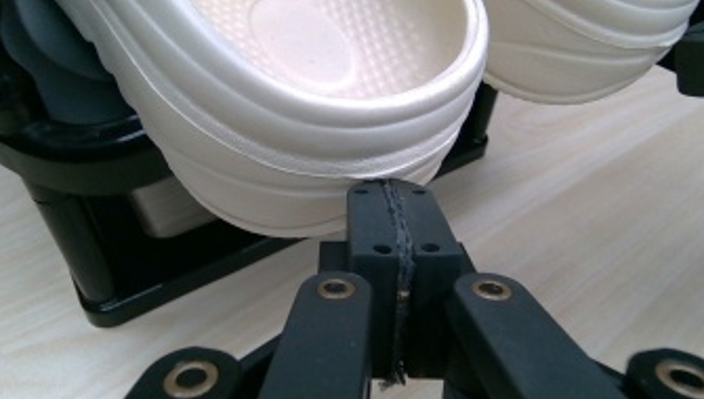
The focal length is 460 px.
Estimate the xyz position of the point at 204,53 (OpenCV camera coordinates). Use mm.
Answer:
(-27, -27, 83)

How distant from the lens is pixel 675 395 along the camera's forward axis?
54 millimetres

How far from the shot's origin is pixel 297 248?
25.5 cm

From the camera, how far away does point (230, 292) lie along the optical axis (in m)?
0.232

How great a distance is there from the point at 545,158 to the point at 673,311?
0.431 feet

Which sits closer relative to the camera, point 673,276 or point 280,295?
point 280,295

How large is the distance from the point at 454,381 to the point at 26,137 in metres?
0.145

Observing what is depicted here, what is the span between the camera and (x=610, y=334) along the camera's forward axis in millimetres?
232

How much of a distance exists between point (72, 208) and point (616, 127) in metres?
0.387

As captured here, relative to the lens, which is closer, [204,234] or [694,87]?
[694,87]

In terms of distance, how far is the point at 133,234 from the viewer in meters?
0.240

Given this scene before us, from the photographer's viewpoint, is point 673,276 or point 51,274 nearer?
point 51,274

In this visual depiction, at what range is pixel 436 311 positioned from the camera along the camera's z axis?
0.076 m

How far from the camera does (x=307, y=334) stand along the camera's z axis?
0.062m

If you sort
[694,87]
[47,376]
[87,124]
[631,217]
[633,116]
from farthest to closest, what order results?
[633,116] → [631,217] → [47,376] → [694,87] → [87,124]

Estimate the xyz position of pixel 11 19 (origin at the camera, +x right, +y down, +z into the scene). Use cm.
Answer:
(-12.3, -6.5, 16.2)

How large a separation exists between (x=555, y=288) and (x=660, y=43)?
0.455 ft

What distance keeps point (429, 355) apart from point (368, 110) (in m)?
0.047

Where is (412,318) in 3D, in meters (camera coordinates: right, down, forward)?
(0.010, 0.020, 0.076)

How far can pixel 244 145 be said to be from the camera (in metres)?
0.092

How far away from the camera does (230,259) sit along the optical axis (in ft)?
0.773

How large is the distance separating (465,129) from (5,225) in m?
0.288

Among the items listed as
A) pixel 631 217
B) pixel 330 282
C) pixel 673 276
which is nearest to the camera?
pixel 330 282
